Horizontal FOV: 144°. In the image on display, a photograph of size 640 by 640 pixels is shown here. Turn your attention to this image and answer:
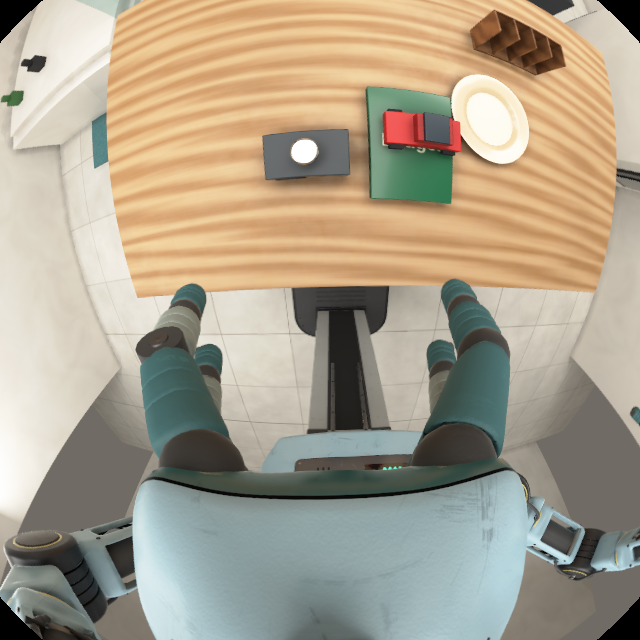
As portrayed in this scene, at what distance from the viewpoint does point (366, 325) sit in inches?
40.25

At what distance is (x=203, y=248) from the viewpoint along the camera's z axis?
1.619 ft

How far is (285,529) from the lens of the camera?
25 millimetres

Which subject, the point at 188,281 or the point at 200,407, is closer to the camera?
the point at 200,407

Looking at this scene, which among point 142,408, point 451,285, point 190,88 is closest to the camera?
point 451,285

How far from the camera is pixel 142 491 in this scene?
0.03 metres

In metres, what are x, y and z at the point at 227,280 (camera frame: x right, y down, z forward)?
(-0.203, -0.087, 0.530)

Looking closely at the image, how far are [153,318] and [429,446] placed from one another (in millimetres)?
1889

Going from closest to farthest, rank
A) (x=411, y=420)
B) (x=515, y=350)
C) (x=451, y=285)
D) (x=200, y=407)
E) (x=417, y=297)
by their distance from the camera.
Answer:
(x=200, y=407) → (x=451, y=285) → (x=417, y=297) → (x=515, y=350) → (x=411, y=420)

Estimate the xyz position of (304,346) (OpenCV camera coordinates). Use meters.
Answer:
(-0.096, 0.164, 1.576)

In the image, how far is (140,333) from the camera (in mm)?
1590

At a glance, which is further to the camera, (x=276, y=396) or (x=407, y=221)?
(x=276, y=396)

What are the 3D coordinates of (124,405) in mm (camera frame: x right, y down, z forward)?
(-2138, 935, 2107)

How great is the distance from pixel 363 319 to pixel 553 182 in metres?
0.86

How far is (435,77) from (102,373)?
8.366 feet

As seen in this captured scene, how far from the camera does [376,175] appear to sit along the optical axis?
394 mm

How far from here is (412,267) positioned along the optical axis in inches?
19.73

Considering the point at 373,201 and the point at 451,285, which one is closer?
the point at 451,285

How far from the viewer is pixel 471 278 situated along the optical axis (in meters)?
0.50

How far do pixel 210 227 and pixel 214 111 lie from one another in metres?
0.25

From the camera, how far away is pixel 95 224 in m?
1.16

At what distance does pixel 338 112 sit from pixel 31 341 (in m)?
2.02

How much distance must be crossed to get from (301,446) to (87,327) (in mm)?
2074
